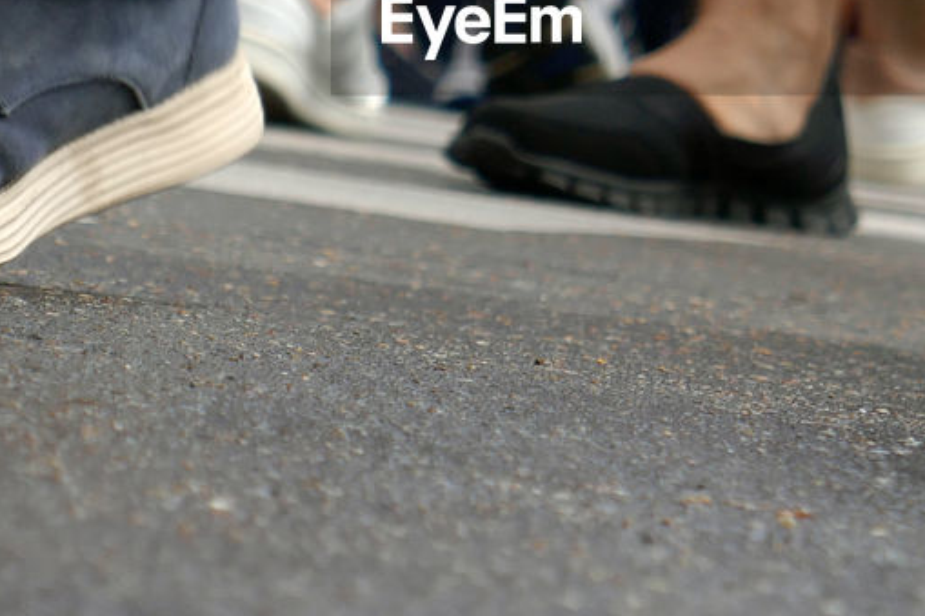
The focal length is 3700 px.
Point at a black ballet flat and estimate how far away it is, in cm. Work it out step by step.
Location: (660, 155)
Endpoints: (460, 133), (845, 178)
Apparent size = sqrt((845 - 460)^2 + (178 - 133)^2) = 388 px
True size ≈ 20.8 cm
Depth = focal length * true size / apparent size = 3700 * 20.8 / 388 = 198.4 cm
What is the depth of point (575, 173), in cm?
196.8
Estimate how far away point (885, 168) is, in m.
2.72
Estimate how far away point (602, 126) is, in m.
1.96
